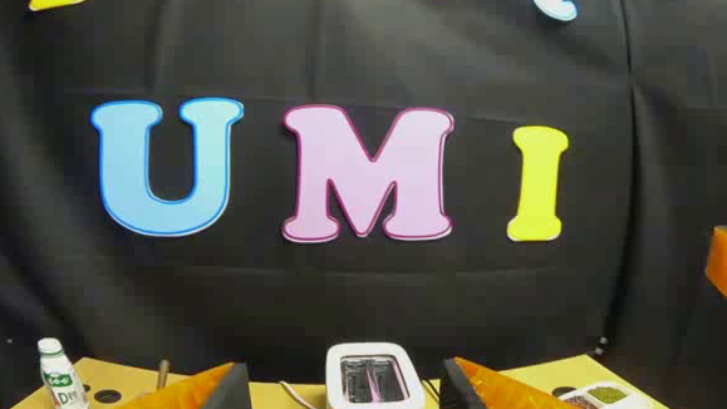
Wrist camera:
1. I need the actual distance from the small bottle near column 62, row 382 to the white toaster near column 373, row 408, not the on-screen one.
Approx. 45.1 centimeters.
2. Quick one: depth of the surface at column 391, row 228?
Approx. 81.5 centimeters.
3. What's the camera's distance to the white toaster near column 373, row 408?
Approx. 42.0 centimeters.
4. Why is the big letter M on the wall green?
The letter M is actually pinkish-purple, not green.
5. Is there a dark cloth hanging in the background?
Yes, a black cloth hangs across the background.
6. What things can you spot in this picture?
Colourful cut-out letters, a black curtain, a toaster, a bottle, a divided tray, a yellowish tabletop and orange gripper fingers.
